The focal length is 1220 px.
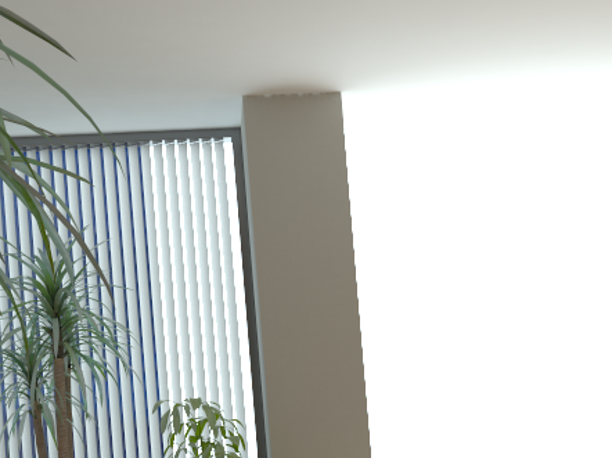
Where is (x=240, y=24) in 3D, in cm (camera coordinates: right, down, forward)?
(-31, -101, 627)

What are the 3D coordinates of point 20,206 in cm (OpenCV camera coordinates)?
(-187, -13, 843)

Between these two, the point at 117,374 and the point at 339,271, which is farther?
the point at 117,374

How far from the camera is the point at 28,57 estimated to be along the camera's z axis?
6632 millimetres

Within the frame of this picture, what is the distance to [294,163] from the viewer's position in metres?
7.60

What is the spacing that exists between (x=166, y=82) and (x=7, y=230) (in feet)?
6.06

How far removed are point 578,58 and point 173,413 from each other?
10.4ft

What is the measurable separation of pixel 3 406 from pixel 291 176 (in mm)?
2498

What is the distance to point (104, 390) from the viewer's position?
8247 mm

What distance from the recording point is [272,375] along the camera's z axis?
7401 mm

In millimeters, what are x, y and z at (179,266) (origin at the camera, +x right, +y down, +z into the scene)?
(-844, 260, 8423)

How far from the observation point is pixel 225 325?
329 inches

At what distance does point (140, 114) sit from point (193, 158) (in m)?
0.70

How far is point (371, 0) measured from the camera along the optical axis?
601 cm

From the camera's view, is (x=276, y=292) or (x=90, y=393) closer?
(x=276, y=292)

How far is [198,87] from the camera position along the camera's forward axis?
7410 millimetres

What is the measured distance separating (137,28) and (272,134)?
156 cm

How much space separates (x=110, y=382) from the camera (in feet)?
27.2

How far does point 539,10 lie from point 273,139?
2.01m

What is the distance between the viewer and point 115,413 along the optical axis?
325 inches

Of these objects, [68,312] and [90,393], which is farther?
[90,393]
